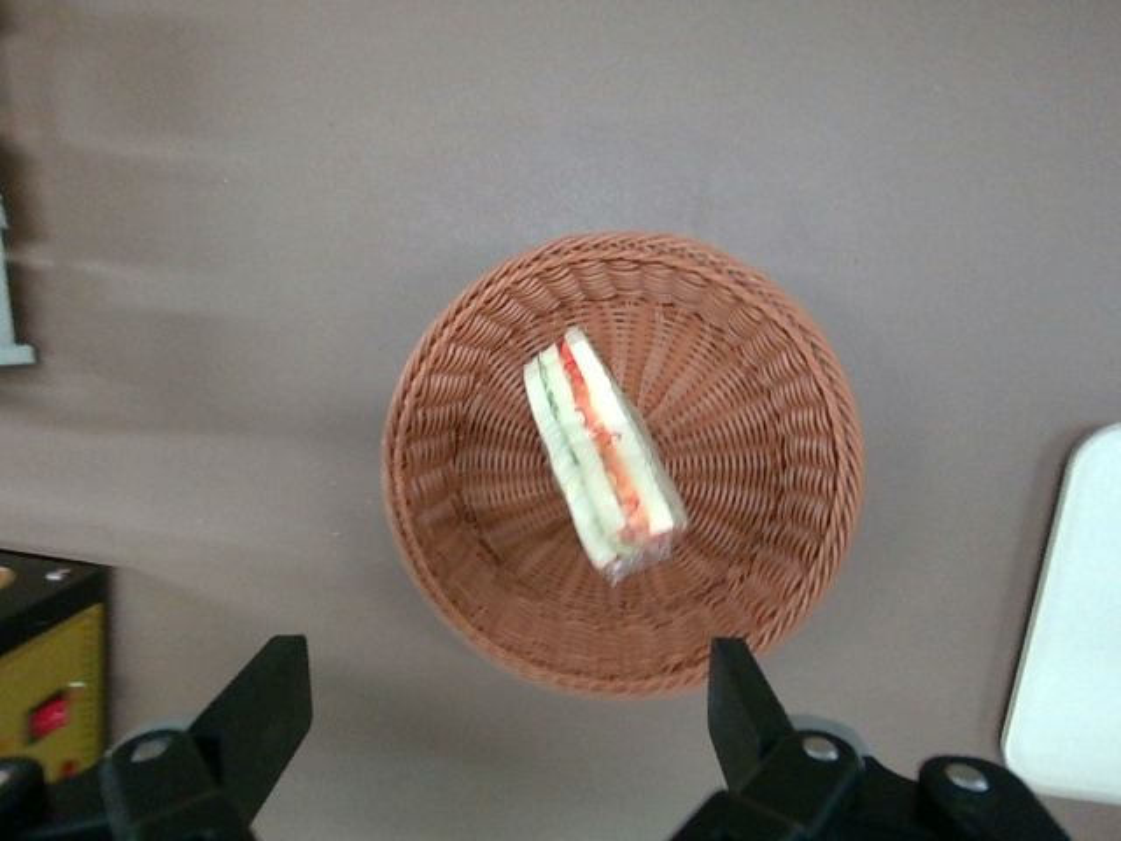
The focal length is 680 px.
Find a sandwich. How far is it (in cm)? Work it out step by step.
Location: (601, 459)
Opposite edges: (554, 475), (643, 430)
Span in the image = sqrt((643 - 554)**2 + (475 - 430)**2) = 100 px
Actual span ~ 5.6 cm
Depth = focal length * actual span / span in the image = 680 * 5.6 / 100 = 38.1 cm
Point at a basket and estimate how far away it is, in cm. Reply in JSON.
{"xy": [755, 368], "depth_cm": 44.3}
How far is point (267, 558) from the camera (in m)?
0.50
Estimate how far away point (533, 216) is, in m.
0.45
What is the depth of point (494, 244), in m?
0.45
